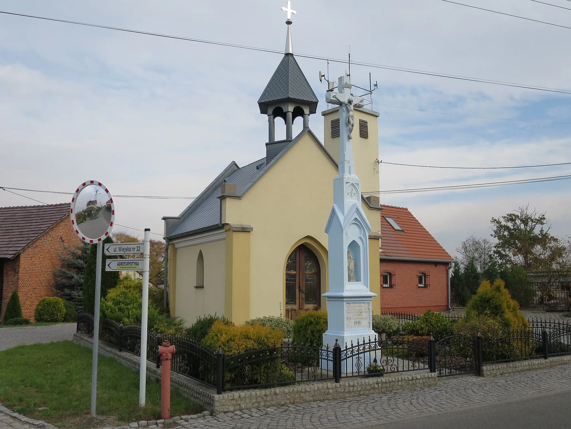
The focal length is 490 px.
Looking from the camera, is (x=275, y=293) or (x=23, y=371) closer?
(x=23, y=371)

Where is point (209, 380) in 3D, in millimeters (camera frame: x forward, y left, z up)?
(8344, 1301, -2839)

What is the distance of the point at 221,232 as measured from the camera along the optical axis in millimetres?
15352

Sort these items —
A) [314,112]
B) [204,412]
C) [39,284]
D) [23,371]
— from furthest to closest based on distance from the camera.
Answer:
[39,284] → [314,112] → [23,371] → [204,412]

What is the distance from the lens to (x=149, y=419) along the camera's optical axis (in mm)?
7305

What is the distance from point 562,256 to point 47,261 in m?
33.0

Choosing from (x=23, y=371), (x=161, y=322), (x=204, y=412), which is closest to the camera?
(x=204, y=412)

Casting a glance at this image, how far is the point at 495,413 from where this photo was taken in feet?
25.2

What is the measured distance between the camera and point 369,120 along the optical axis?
32.2 meters

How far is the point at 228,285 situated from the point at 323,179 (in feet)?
16.6

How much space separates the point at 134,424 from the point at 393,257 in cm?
2058

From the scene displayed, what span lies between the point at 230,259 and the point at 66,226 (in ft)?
48.2

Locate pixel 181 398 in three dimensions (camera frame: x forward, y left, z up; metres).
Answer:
(8.40, 1.80, -3.16)

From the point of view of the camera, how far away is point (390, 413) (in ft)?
25.3

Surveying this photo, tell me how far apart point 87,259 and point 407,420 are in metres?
14.0

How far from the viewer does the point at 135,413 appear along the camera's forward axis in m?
7.52

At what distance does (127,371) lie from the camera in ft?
34.3

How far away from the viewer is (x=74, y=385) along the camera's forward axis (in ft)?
30.5

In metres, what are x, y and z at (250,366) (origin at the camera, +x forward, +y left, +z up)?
(8.35, 0.60, -2.60)

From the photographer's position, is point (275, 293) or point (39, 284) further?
point (39, 284)

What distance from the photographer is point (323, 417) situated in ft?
24.4

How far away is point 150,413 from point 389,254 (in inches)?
795

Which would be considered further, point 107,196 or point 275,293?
point 275,293
